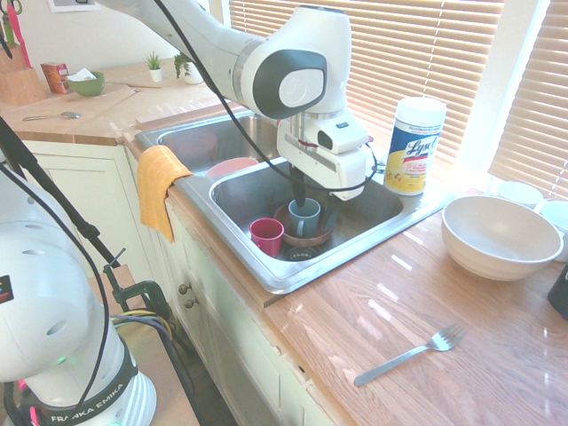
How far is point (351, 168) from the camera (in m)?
0.51
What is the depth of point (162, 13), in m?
0.40
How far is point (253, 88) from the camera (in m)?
0.42
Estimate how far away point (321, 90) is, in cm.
45.2
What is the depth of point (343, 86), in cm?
49.4
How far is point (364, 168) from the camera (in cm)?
52.0
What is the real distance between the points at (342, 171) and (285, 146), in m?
0.16
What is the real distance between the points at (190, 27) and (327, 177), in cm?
28.2
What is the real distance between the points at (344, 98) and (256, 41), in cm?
15.0
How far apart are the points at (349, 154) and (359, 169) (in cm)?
2.8
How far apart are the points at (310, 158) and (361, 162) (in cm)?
9.7
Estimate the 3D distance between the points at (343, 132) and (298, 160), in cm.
12.8
